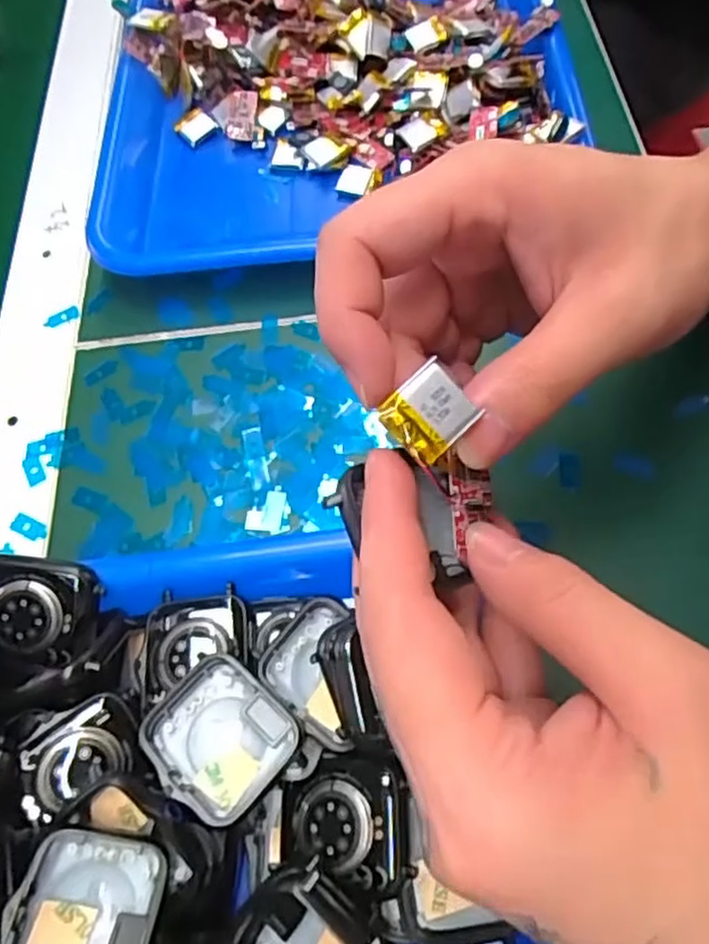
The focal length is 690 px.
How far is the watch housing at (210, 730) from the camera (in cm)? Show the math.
Endpoints: (266, 688), (166, 793)
True size ≈ 4.6 cm
Apparent size = √((266 − 166)² + (793 − 688)²) = 145 px
Depth = focal length × true size / apparent size = 690 × 4.6 / 145 = 21.9 cm
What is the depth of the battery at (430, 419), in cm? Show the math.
Endpoints: (396, 445), (460, 386)
True size ≈ 2.2 cm
Apparent size = √((460 − 396)² + (445 − 386)²) = 87 px
Depth = focal length × true size / apparent size = 690 × 2.2 / 87 = 17.4 cm
